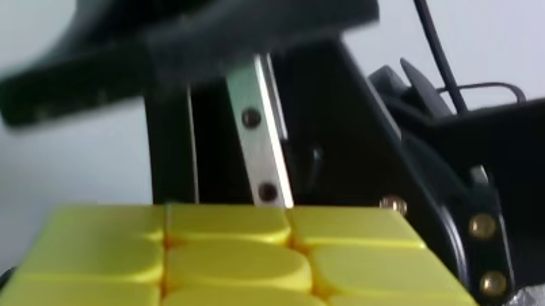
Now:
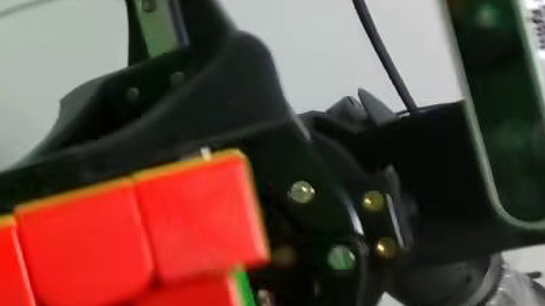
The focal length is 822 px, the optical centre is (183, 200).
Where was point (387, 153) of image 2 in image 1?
[459, 140]
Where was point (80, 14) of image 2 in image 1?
out of view
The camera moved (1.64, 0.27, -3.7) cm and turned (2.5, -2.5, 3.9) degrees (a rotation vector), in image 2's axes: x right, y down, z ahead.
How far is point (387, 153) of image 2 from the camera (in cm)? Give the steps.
Match in image 1: (459, 140)
Lens distortion: small
With the camera's turn undone = (459, 140) rotated by (-2.5, 2.5, -3.9) degrees = (495, 155)
Parallax in x = 495 − 387 = 108 px
Pixels from centre = 495 − 183 = 312 px
Depth = (focal length × move right − pixels from centre × move ahead) / parallax = (822 × 1.64 − 312 × (-3.7)) / 108 = (1348.08 − (-1154.4)) / 108 = 2502.48 / 108 = 23.2 cm
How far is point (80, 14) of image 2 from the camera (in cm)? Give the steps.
Match in image 1: out of view, so can't triangulate
Estimated depth ≈ 57.9 cm
